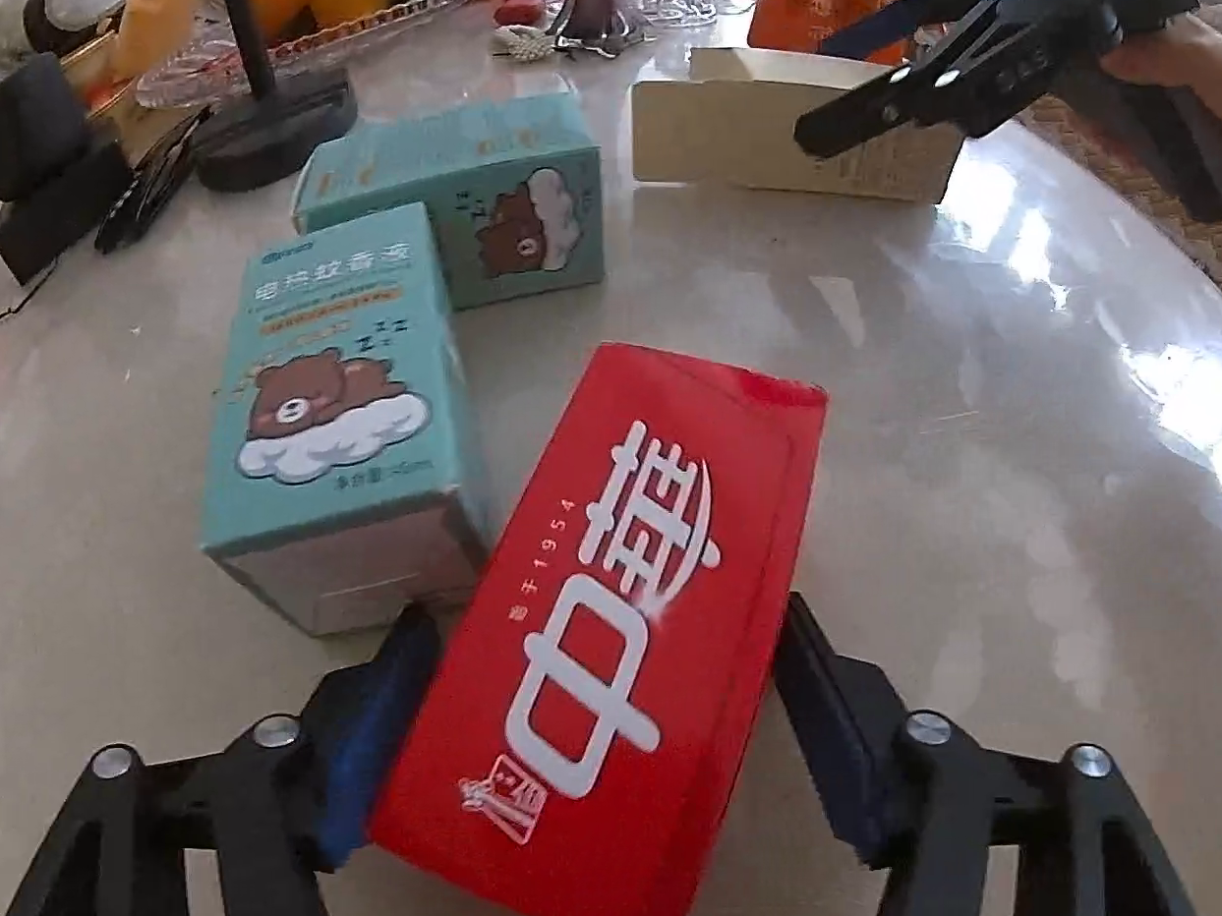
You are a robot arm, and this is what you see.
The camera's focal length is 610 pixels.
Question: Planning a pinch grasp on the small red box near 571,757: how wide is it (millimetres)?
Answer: Approximately 46 millimetres.

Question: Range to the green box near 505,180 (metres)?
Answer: The green box near 505,180 sits about 0.142 metres away.

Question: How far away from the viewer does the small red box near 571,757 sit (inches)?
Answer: It's 3.0 inches away.

